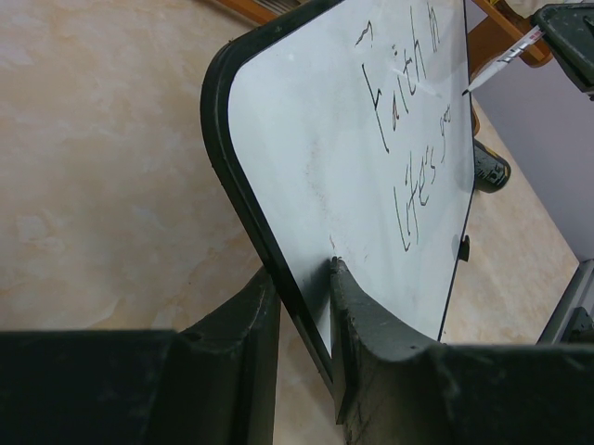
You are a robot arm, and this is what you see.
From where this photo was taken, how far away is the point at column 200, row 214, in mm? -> Somewhere near 277 mm.
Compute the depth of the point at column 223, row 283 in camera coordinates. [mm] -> Looks like 265 mm.
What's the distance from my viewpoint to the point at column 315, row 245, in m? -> It's 0.133 m away.
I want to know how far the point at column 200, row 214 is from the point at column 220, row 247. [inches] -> They're about 1.1 in apart.
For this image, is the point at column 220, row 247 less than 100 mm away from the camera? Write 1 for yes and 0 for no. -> 0
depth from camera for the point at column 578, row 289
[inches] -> I'd say 24.5 in.
